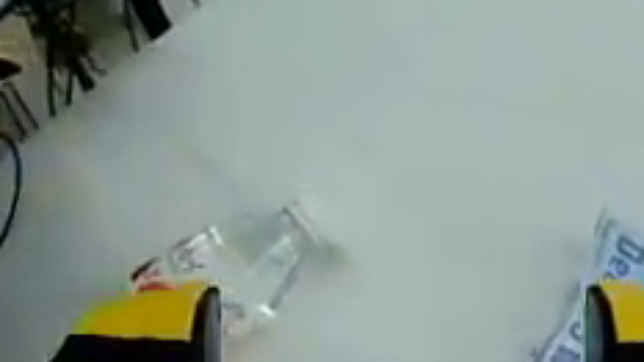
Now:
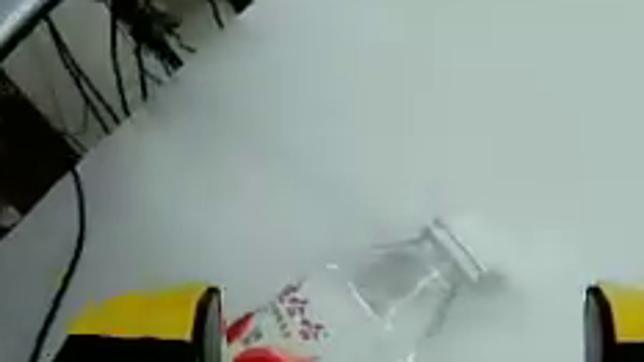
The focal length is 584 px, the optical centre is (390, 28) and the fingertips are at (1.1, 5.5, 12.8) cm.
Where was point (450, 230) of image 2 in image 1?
[302, 208]
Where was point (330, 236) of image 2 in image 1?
[215, 216]
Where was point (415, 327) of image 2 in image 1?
[271, 276]
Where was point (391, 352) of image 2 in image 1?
[252, 292]
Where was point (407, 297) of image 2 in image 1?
[266, 256]
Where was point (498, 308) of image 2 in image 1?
[336, 270]
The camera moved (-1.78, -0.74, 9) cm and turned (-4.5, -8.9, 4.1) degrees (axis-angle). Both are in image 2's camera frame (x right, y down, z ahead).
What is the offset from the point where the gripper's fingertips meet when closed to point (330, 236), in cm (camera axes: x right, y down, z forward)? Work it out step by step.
Match in image 1: (215, 216)
Lens distortion: too large to triangulate
Estimated depth ~ 29.6 cm
Right of the camera ~ -3.2 cm
Down from the camera ~ 11.1 cm
From the fingertips = (right, down, depth) - fingertips = (-3.2, 11.1, 29.6) - (1.1, 5.5, 12.8) = (-4.3, 5.6, 16.8) cm
Between the fingers? no
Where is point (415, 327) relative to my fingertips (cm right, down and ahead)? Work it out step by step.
Match in image 1: (271, 276)
Lens distortion: large, but it has little effect on this depth
Corrected for the turn = (271, 276) rotated by (4.5, 8.9, -4.1) degrees = (381, 224)
Shift in y = 224 - 327 = -103 px
Pixels from centre = 224 - 28 = 196 px
Depth = (focal length * move down - pixels from centre * move ahead) / shift = (584 * (-0.74) - 196 * 9) / (-103) = (-432.16 - 1764) / (-103) = -2196.16 / (-103) = 21.3 cm
Right of the camera ~ 1.0 cm
Down from the camera ~ 12.0 cm
From the fingertips = (right, down, depth) - fingertips = (1.0, 12.0, 21.3) - (1.1, 5.5, 12.8) = (-0.1, 6.5, 8.5) cm
Between the fingers? no
